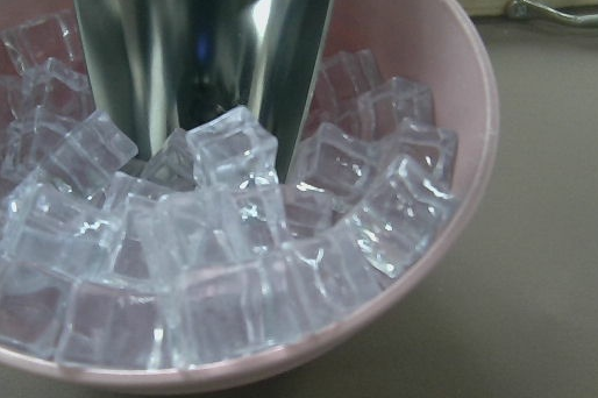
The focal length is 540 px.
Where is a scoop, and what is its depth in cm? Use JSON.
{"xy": [198, 29], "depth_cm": 18.3}
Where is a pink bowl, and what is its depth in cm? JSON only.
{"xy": [392, 11], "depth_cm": 20.8}
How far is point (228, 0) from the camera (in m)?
0.18
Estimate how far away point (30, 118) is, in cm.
20.9
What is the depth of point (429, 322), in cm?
23.1
